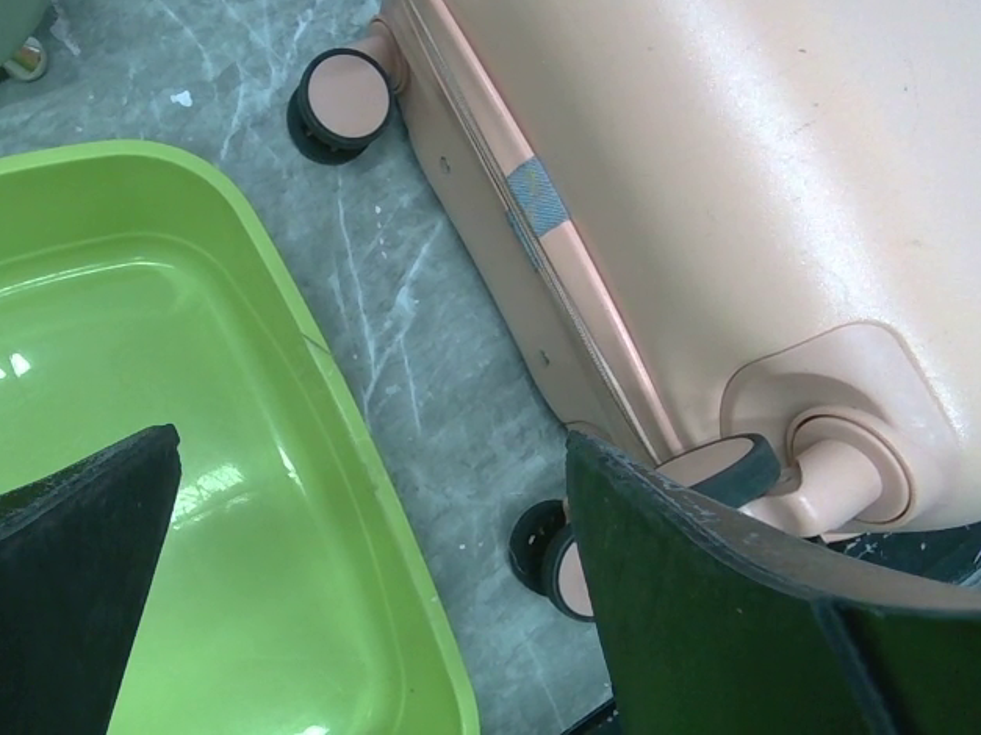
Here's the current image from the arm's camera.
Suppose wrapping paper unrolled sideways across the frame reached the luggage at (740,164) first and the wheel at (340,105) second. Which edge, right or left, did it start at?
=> right
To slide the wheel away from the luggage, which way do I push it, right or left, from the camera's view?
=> left
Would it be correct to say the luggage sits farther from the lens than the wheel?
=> no
